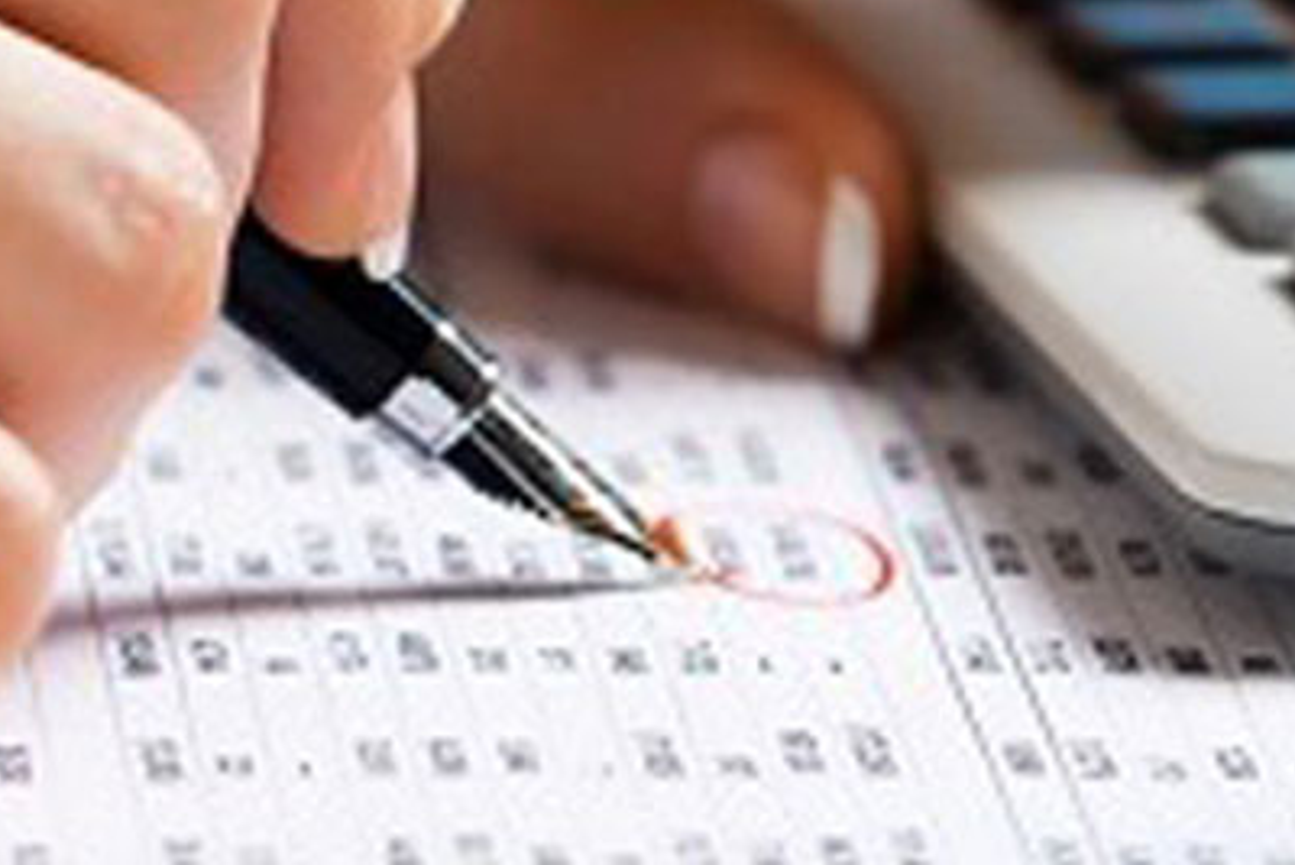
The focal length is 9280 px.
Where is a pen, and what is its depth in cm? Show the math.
Position in the image: (422, 383)
Endpoints: (231, 247), (681, 565)
Apparent span = sqrt((681 - 231)^2 + (565 - 247)^2) = 551 px
Real span: about 3.2 cm
Distance from the camera = focal length * real span / apparent span = 9280 * 3.2 / 551 = 53.9 cm
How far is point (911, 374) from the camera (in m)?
0.577
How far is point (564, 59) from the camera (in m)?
0.603
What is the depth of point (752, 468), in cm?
55.6
